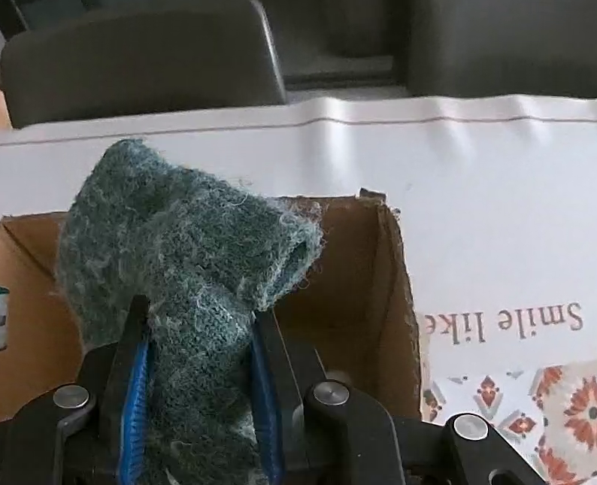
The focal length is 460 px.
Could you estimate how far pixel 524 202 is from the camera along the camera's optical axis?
39.9 centimetres

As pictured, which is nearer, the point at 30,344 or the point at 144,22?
the point at 30,344

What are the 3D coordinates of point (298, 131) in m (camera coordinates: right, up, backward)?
(0.002, 0.114, -0.474)

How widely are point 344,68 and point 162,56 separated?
128.3 centimetres

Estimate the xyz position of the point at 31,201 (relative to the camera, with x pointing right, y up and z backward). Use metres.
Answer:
(-0.299, 0.042, -0.459)

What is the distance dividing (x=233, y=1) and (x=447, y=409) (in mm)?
433

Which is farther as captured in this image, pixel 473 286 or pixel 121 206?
pixel 473 286

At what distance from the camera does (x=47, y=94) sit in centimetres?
50.6

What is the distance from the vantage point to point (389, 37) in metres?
1.556

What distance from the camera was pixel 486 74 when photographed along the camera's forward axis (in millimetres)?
492

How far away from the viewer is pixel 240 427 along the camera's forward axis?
10.1 centimetres

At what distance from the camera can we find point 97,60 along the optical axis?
47.9 centimetres

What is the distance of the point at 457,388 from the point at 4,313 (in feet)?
0.979

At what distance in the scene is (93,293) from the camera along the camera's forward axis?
13.3cm

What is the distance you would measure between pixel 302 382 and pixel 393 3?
1625mm

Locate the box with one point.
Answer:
(370, 294)

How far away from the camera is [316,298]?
306mm

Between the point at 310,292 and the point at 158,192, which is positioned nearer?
the point at 158,192
